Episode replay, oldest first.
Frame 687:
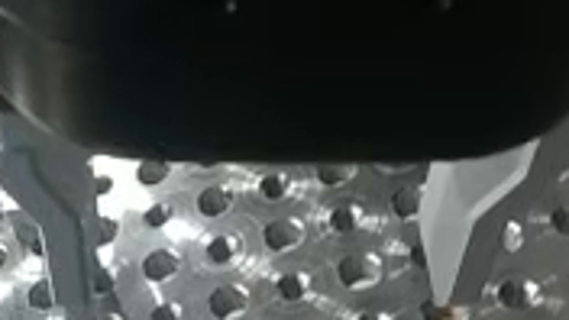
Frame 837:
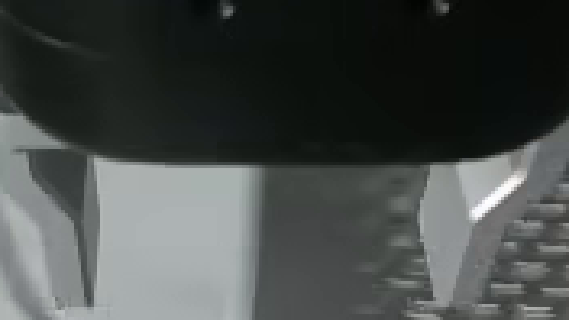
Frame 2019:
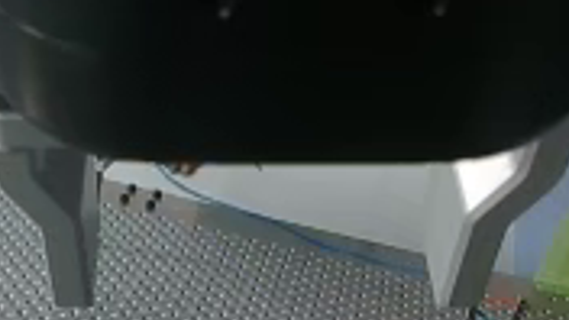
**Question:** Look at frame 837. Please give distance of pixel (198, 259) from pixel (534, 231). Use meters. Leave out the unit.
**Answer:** 0.140

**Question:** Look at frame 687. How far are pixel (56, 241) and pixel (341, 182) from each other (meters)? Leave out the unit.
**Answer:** 0.080

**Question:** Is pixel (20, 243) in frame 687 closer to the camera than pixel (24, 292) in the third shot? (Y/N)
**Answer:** Y

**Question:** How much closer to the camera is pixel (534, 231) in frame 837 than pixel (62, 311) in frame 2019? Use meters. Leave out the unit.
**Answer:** 0.406

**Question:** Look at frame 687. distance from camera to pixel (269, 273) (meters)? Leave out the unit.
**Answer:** 0.209

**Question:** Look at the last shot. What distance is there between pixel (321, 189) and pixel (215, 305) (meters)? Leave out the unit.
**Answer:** 0.684

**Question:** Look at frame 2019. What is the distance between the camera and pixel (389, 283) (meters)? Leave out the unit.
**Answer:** 0.995

